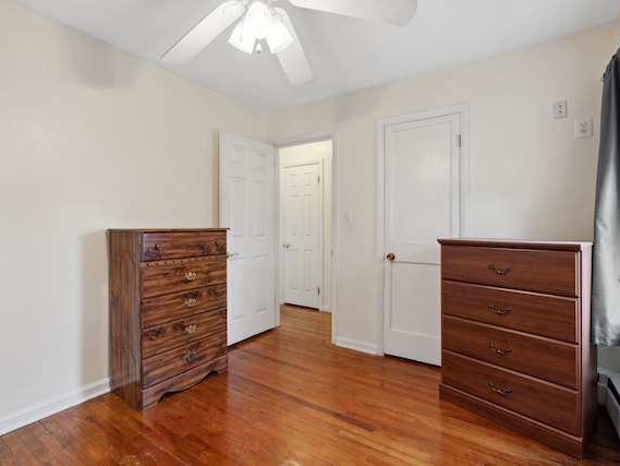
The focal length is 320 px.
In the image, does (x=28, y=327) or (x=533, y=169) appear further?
(x=533, y=169)

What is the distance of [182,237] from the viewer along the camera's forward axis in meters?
2.15

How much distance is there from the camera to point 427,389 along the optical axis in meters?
2.27

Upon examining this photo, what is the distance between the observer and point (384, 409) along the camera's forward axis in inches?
78.7

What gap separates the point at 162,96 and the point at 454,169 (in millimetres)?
2340

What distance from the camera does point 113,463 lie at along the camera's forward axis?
1499mm

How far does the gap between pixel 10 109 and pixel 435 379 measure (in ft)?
10.5

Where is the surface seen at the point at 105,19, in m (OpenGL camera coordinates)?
(-1.24, 1.29, -1.90)

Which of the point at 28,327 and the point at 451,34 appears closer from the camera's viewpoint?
the point at 28,327

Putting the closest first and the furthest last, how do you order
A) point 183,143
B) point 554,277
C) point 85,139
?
point 554,277, point 85,139, point 183,143

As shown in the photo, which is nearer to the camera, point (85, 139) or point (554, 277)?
point (554, 277)

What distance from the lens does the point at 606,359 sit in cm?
207

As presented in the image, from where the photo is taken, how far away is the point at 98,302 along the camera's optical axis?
213 cm

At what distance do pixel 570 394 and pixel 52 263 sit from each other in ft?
9.56

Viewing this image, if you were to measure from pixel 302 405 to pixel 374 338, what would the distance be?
1.06 meters

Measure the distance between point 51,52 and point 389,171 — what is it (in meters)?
2.48

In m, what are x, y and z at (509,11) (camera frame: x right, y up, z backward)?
(1.14, 1.27, -1.92)

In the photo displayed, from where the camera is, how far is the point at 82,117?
6.67ft

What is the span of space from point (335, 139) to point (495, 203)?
145 centimetres

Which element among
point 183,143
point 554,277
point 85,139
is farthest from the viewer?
point 183,143

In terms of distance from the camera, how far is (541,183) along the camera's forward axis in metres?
2.25

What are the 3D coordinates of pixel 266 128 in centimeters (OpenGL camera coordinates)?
(-49, 116, -357)

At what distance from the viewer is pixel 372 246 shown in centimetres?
289
